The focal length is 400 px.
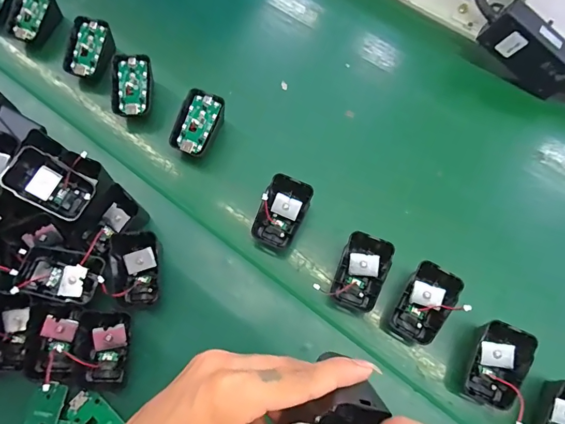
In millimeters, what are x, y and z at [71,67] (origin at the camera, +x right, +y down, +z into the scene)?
(-246, -168, 465)

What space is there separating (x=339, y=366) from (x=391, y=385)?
0.164m

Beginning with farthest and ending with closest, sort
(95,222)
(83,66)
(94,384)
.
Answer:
(83,66) → (95,222) → (94,384)

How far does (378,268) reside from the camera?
38.1cm

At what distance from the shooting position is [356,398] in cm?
22.0

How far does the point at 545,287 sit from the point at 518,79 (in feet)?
0.958

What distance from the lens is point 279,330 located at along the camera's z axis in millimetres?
367

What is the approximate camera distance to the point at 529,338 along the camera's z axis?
1.136 ft

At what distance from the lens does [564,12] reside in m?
0.541

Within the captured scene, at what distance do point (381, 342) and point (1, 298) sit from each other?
34.5 cm

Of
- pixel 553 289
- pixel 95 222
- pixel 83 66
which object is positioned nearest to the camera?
pixel 95 222

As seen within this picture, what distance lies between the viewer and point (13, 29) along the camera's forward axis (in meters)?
0.489

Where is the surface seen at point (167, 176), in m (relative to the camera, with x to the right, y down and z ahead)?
(-0.128, -0.039, 0.444)

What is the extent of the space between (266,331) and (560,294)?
0.435 meters

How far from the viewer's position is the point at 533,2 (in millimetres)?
546

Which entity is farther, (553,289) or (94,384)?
(553,289)

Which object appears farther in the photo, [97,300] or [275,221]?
[275,221]

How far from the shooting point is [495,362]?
0.354 meters

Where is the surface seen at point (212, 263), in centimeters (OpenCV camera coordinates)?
(-7.0, 5.2, 39.9)

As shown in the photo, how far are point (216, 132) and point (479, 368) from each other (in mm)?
348

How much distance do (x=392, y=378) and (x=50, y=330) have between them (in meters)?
0.306

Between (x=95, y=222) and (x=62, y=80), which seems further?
(x=62, y=80)

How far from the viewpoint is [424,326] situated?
0.368m
